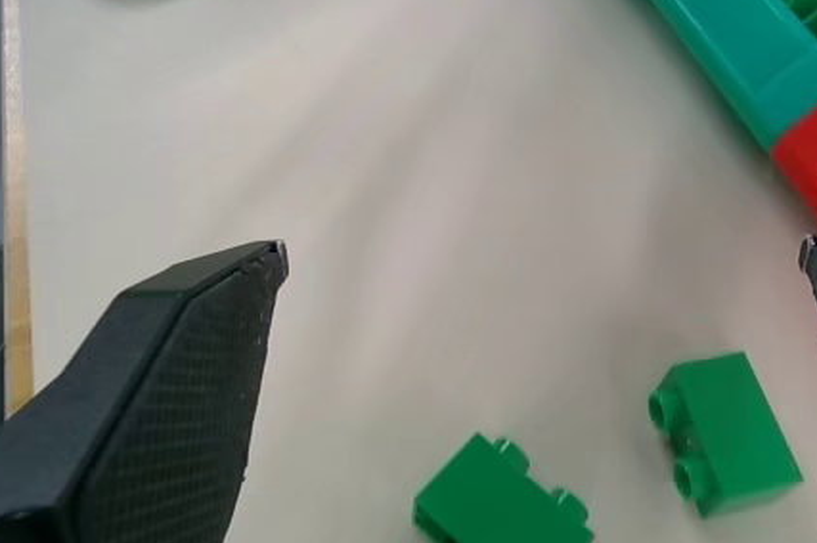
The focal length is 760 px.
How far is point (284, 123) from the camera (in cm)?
22.0
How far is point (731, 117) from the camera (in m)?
0.241
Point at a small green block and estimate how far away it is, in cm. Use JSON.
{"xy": [708, 408], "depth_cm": 16.4}
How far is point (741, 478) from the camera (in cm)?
15.5
